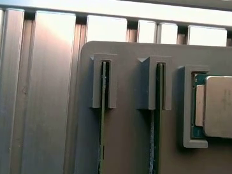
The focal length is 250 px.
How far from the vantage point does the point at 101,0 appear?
0.200m

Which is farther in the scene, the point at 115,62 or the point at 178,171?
the point at 178,171

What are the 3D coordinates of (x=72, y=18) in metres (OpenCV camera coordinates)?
(-0.034, -0.053, 0.194)

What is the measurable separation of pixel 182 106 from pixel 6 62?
0.440ft

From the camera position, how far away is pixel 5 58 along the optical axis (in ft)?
0.605

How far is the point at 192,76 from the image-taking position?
0.185 meters

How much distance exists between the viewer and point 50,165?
0.597 ft

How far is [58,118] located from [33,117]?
19 mm

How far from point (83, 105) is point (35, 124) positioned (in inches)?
1.51

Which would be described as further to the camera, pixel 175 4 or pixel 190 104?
pixel 175 4

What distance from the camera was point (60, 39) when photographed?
191 mm

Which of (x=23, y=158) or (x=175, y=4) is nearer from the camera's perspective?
(x=23, y=158)

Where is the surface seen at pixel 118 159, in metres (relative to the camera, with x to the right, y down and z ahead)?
(0.002, 0.053, 0.183)

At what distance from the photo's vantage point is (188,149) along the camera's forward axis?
0.622ft

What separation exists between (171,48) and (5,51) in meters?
0.126

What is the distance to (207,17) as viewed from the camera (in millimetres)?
210

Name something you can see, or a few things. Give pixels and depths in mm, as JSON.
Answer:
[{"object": "processor", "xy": [230, 107], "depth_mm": 182}, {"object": "ram", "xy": [102, 116], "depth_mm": 158}]

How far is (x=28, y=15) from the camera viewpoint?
0.192 metres
